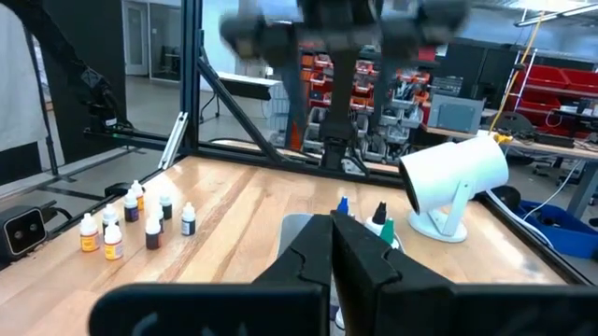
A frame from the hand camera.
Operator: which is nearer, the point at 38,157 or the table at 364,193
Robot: The table at 364,193.
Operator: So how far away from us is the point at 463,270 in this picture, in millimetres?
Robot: 445 millimetres.
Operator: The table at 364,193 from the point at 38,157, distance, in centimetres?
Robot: 249.0 centimetres.
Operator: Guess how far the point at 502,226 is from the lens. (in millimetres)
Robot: 601 millimetres.
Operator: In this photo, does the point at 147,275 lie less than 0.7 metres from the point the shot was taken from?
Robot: Yes.
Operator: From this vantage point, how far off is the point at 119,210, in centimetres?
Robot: 47.5 centimetres.
